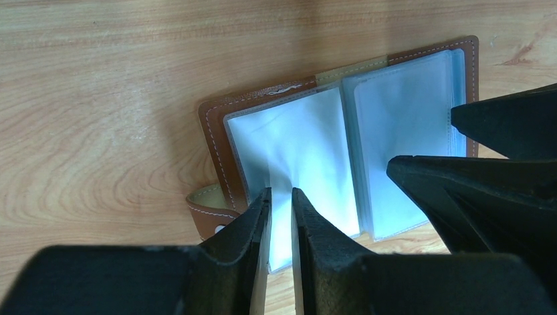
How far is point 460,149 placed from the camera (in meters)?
0.173

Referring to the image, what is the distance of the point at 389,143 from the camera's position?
156 millimetres

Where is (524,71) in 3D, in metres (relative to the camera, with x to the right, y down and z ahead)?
(0.158, -0.055, 0.182)

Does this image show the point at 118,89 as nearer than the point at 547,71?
Yes

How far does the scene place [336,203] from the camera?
0.539 ft

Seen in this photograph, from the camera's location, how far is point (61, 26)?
0.364 ft

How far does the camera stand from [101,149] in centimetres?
12.8

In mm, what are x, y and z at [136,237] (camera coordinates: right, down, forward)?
(-71, 40, 144)

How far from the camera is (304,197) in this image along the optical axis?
0.127 meters

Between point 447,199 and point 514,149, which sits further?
point 514,149

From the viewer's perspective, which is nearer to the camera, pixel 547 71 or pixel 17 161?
pixel 17 161

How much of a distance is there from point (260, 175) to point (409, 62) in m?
0.098

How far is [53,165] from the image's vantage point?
0.408 ft

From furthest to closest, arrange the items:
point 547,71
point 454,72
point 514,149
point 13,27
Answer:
point 547,71, point 454,72, point 514,149, point 13,27

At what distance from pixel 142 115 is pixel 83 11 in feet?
0.144

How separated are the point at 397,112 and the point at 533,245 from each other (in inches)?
3.30

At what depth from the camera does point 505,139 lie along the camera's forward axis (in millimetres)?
141

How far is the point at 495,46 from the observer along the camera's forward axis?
0.556ft

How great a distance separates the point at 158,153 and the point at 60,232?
5.8 centimetres

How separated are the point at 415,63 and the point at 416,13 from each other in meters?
0.026

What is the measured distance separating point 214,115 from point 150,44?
0.039 meters

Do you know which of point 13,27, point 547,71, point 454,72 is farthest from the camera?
point 547,71

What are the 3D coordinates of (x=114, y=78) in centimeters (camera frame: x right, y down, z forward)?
(-6.8, -3.3, 12.1)
